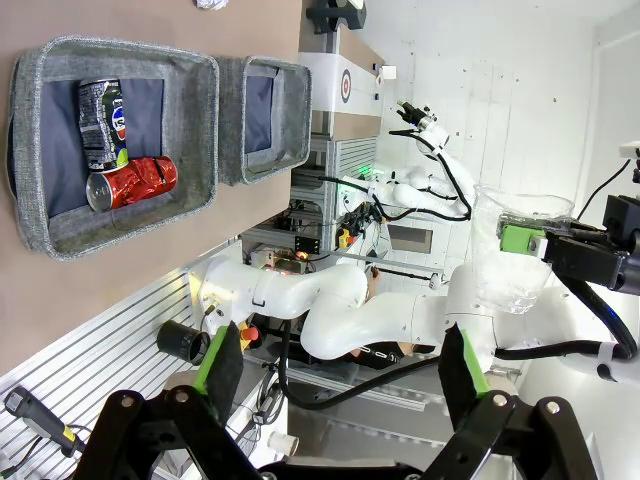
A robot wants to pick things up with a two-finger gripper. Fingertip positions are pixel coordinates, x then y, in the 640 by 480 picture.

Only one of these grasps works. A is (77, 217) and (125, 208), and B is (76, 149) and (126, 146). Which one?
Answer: B

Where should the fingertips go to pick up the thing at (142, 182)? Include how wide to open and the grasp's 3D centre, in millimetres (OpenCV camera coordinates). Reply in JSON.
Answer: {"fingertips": [[76, 170], [127, 141]], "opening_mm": 85, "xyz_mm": [-265, -109, 374]}

